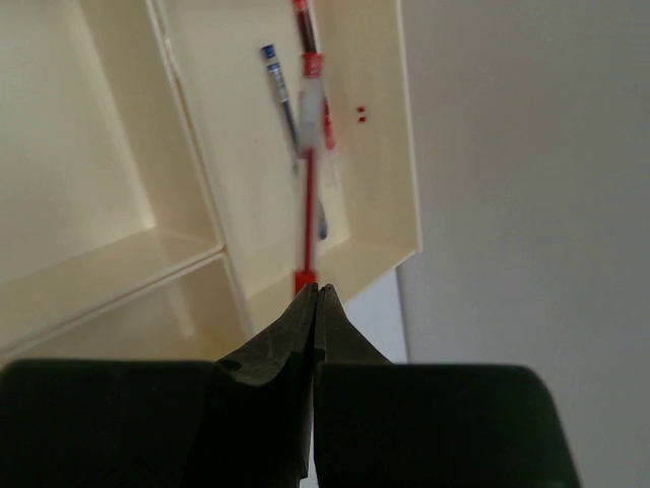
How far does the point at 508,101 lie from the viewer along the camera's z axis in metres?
0.28

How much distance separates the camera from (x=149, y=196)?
0.23 m

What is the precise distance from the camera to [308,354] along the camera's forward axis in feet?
0.28

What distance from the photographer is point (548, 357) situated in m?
0.34

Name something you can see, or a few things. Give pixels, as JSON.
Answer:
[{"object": "red pen", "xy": [308, 194]}]

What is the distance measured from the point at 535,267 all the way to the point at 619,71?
149 mm

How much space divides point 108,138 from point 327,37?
17.7 centimetres

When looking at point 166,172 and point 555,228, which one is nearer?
point 166,172

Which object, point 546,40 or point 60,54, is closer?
point 60,54

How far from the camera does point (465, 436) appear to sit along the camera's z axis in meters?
0.03

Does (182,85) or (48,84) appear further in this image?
(48,84)

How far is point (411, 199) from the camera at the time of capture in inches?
12.09

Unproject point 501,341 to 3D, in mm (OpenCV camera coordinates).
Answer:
(157, 94, 373)

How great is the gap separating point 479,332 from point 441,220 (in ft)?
0.39

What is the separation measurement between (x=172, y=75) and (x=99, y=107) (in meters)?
0.07

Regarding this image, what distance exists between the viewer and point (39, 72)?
18.5 cm

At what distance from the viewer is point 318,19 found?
299mm

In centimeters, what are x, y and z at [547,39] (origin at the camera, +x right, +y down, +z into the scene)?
(13.7, -12.9, 25.1)
